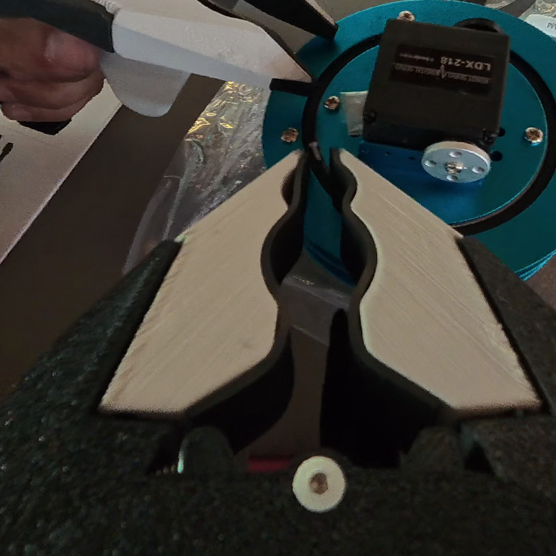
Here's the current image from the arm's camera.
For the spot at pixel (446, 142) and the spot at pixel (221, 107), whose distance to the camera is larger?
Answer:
The spot at pixel (221, 107)
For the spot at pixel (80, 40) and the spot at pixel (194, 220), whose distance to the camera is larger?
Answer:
The spot at pixel (194, 220)
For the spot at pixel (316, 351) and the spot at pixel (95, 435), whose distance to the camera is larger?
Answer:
The spot at pixel (316, 351)
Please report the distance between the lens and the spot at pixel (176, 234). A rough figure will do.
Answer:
24 cm
